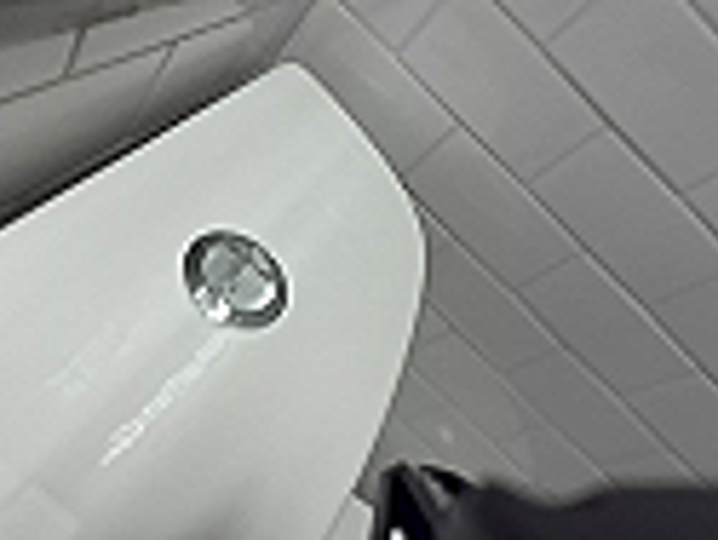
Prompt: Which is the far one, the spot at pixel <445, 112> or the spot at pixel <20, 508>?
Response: the spot at pixel <445, 112>

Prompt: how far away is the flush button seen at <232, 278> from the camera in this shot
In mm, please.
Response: 264 millimetres

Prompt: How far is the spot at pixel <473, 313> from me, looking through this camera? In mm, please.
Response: 542 millimetres

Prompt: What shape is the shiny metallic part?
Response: Round, slightly oval

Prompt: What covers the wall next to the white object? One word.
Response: Tiles

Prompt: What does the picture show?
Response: A glossy white surface, likely a toilet cistern lid, with a shiny chrome button set in it, beside grey tiles, with a dark gripper part at the bottom right.

